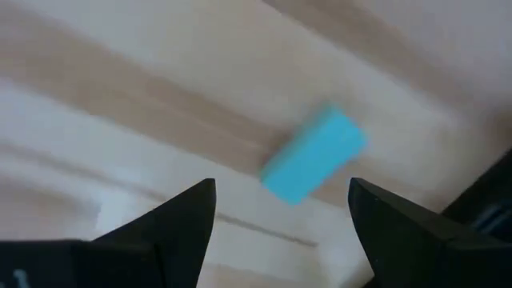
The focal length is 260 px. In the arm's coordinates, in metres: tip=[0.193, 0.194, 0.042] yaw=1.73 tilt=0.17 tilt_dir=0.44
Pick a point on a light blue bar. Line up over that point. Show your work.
Light blue bar: pixel (314, 155)
Going straight down, the gripper lands at: (275, 140)
Offset right in the image ≈ 0.019 m
Offset up in the image ≈ -0.003 m
Image right, in the arm's axes = (cos(yaw), sin(yaw)) = (cos(1.73), sin(1.73)) = (-0.159, 0.987)
Image up, in the arm's axes = (-sin(yaw), cos(yaw)) = (-0.987, -0.159)
Move = offset right × image right + offset up × image up = 0.019 × (-0.159, 0.987) + (-0.003) × (-0.987, -0.159) = (0.000, 0.019) m
New position = tip + move = (0.193, 0.194) + (0.000, 0.019) = (0.193, 0.213) m
Distance to move = √(0.000² + 0.019²) = 0.019 m
Lined up before the move (within 0.02 m)? 0.019 < 0.02, so yes
